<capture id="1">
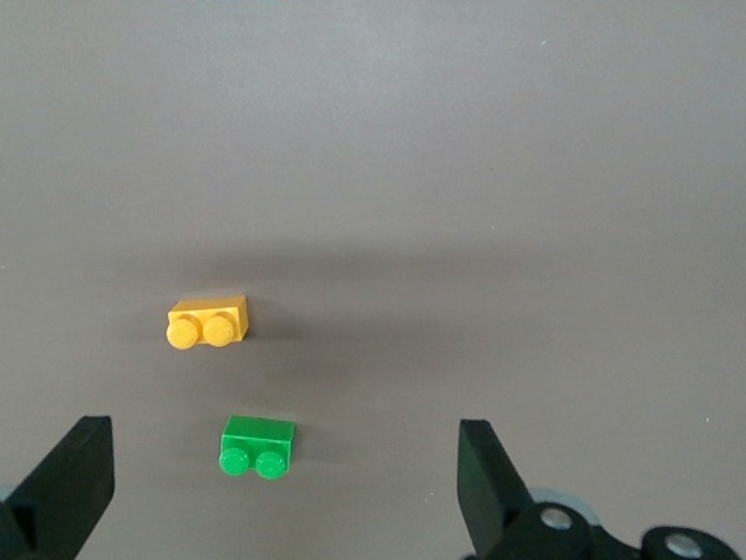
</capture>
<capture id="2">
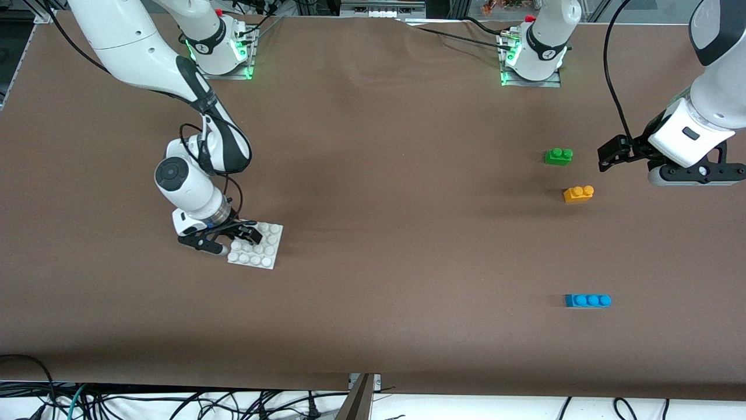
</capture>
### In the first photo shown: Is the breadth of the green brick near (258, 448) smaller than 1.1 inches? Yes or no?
No.

